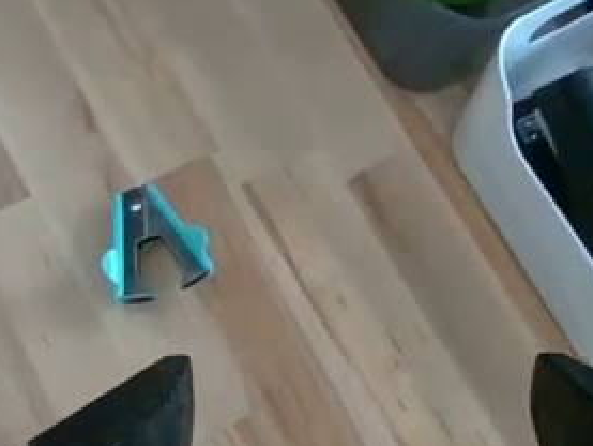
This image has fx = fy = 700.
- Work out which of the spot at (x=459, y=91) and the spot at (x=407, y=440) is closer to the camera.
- The spot at (x=407, y=440), it seems.
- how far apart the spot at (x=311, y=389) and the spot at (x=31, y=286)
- They're about 0.135 m apart.
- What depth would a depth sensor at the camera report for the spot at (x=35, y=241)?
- Depth: 0.318 m.
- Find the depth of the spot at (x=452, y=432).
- Close to 0.321 m.
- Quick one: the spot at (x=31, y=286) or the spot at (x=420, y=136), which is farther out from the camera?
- The spot at (x=420, y=136) is deeper.
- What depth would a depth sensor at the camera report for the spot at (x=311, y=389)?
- Around 0.317 m.
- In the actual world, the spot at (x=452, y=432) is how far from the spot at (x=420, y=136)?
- Roughly 0.150 m in a straight line.
